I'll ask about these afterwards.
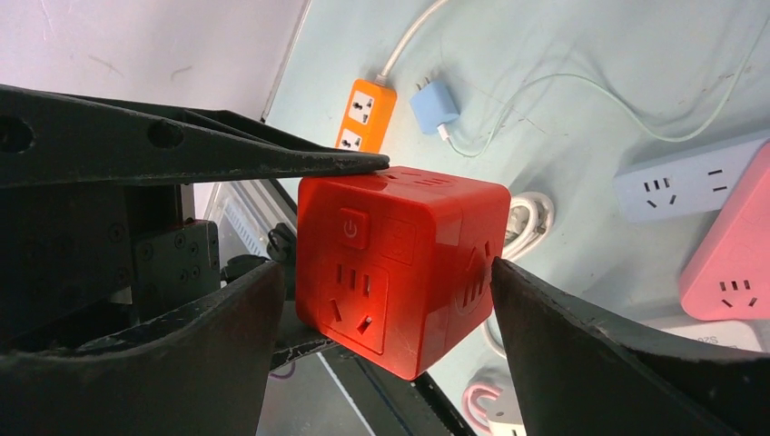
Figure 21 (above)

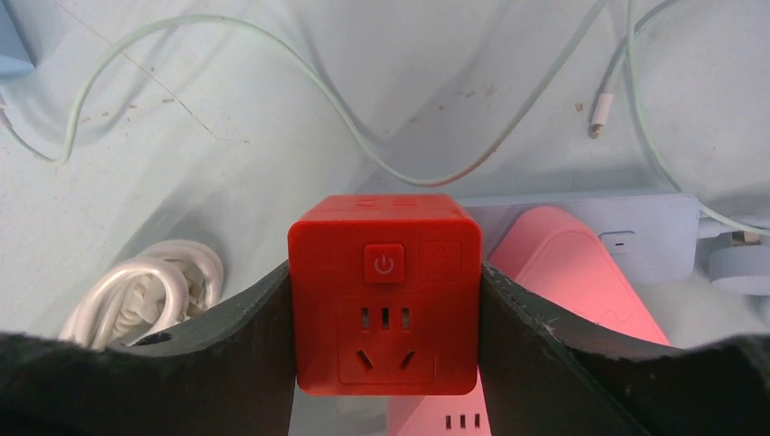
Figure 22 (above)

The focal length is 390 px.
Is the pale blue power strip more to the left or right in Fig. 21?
right
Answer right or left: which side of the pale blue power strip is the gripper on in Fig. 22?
right
